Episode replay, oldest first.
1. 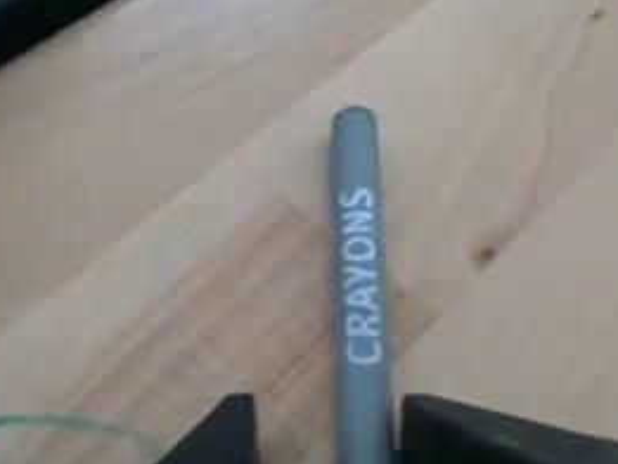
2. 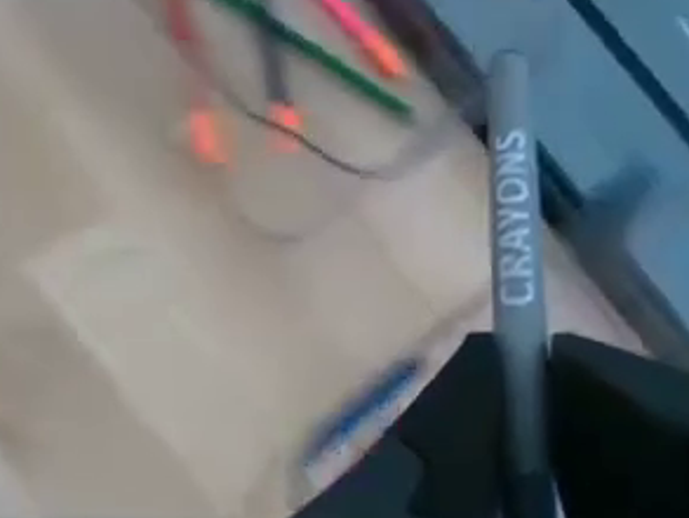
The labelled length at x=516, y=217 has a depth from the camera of 10.7 cm.
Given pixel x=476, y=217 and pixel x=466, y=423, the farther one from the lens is pixel x=476, y=217.
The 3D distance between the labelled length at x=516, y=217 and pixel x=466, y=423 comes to 4.0 cm.
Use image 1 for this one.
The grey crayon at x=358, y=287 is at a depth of 11.9 cm.
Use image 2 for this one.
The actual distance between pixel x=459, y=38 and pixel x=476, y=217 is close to 11.0 cm.
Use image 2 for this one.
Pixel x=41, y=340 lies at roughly 33.5 cm from the camera.
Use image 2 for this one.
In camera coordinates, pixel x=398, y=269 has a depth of 40.2 cm.
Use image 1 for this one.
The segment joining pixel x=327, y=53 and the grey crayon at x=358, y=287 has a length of 5.6 cm.
